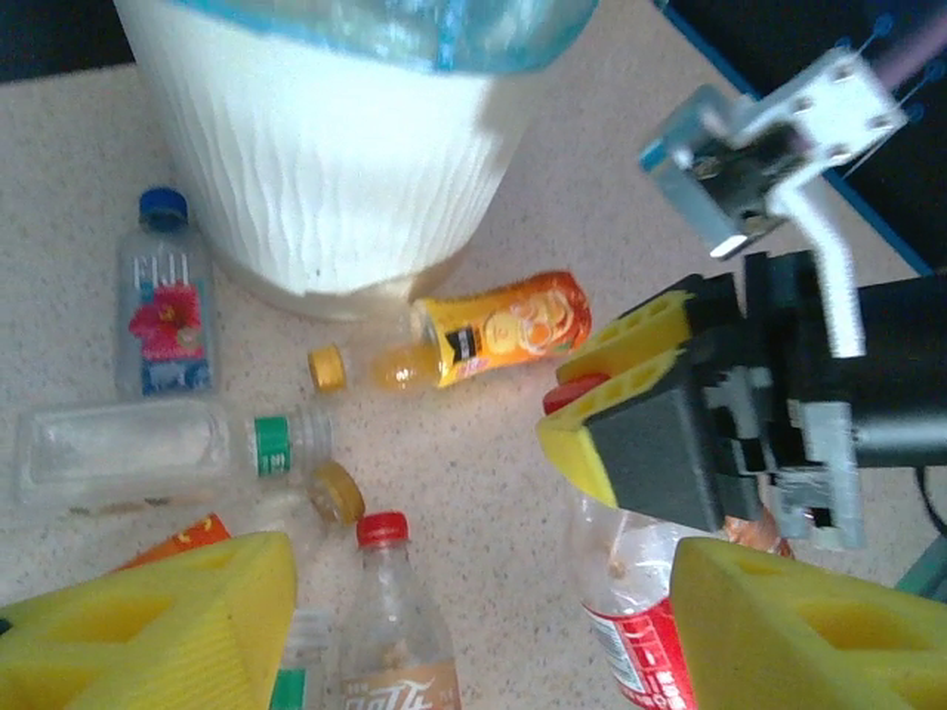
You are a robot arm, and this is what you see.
To keep the blue-capped bottle at 160,296 from colliding with the orange juice bottle at 496,329, which sideways direction in the image should it not be moved, right or left?
right

If a robot asked for the item further left, in the camera's view, chose wrongly, which did it take, the blue-capped bottle at 160,296 or the orange juice bottle at 496,329?
the orange juice bottle

